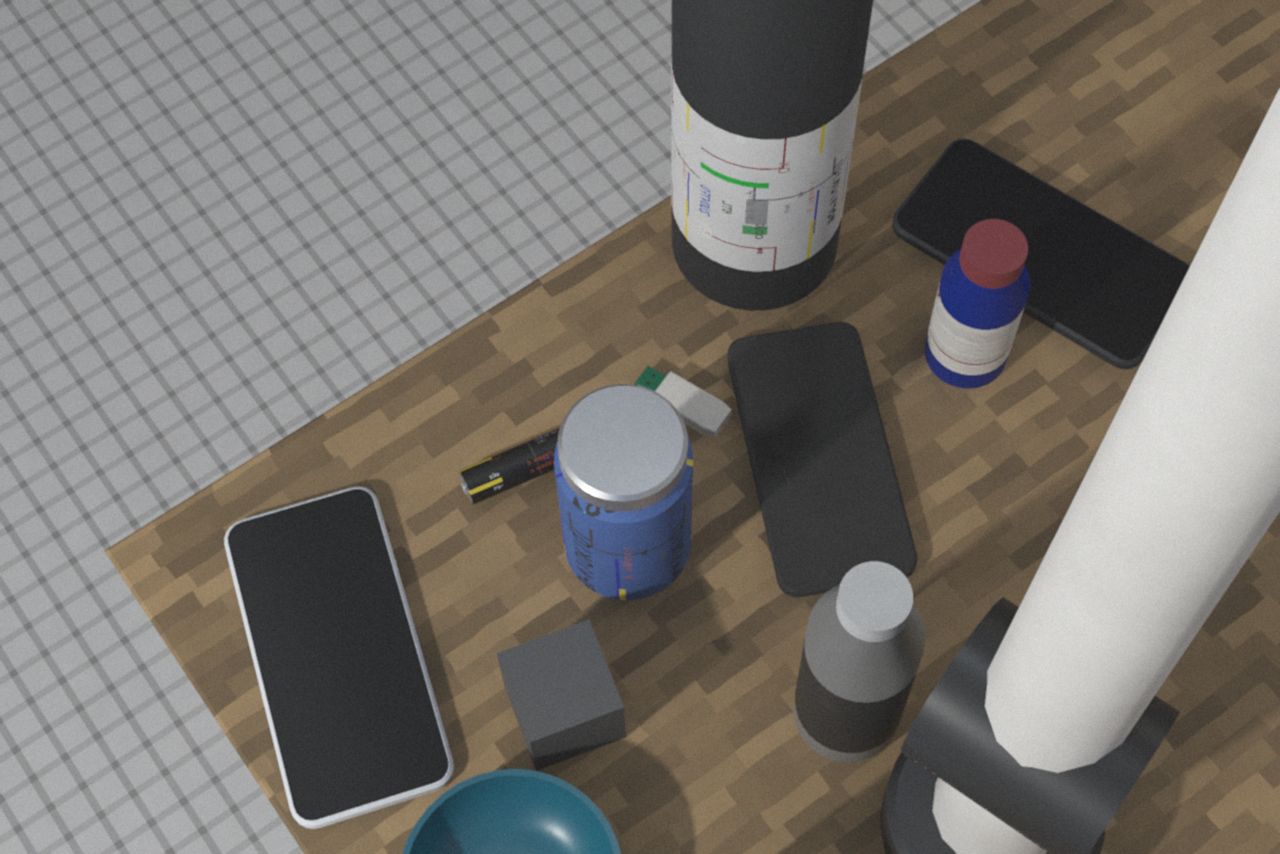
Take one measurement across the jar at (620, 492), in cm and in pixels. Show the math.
Actual span: about 5.9 cm
Endpoints: (558, 492), (691, 492)
Span in the image = 691 - 558 = 133 px
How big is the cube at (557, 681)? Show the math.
Actual span: about 5.9 cm
Endpoints: (541, 637), (584, 752)
Span in the image = sqrt((584 - 541)^2 + (752 - 637)^2) = 123 px
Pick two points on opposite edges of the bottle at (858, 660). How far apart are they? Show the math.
Actual span: about 4.8 cm
Endpoints: (803, 647), (915, 675)
Span in the image = sqrt((915 - 803)^2 + (675 - 647)^2) = 115 px
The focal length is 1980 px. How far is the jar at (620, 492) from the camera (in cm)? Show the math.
Depth = focal length * actual span / span in the image = 1980 * 5.9 / 133 = 87.8 cm
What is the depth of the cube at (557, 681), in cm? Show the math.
Depth = focal length * actual span / span in the image = 1980 * 5.9 / 123 = 95.0 cm
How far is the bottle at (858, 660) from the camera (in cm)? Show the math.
Depth = focal length * actual span / span in the image = 1980 * 4.8 / 115 = 82.6 cm
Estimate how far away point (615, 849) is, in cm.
87.1
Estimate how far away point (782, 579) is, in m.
0.949
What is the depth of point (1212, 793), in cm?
90.8
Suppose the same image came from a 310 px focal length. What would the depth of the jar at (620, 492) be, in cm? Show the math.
Depth = focal length * actual span / span in the image = 310 * 5.9 / 133 = 13.8 cm
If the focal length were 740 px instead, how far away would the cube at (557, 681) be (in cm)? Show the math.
Depth = focal length * actual span / span in the image = 740 * 5.9 / 123 = 35.5 cm
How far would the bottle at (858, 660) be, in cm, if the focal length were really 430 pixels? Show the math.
Depth = focal length * actual span / span in the image = 430 * 4.8 / 115 = 17.9 cm
